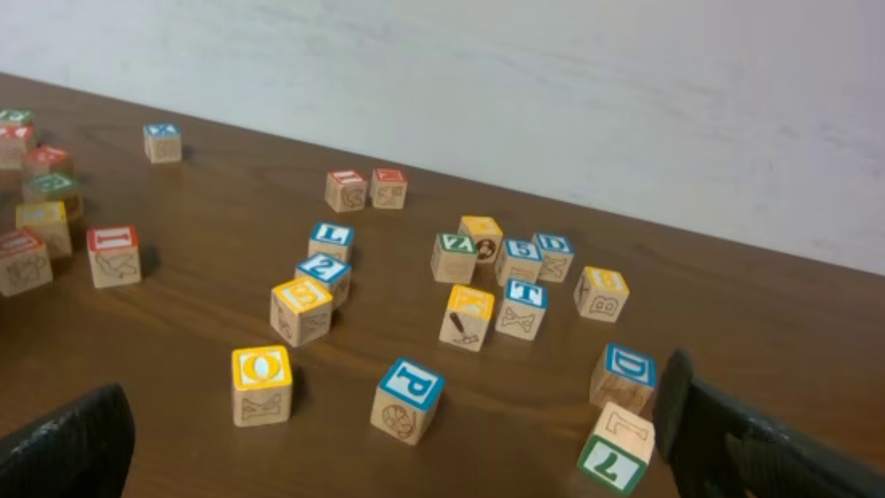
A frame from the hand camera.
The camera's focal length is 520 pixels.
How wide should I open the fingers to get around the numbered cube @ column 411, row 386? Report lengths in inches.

Around 1.3 inches

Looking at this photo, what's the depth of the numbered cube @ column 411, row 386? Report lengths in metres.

Around 0.283 metres

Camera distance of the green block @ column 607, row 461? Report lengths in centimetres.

Around 28.4 centimetres

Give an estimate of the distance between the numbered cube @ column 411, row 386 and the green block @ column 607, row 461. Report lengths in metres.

Around 0.115 metres

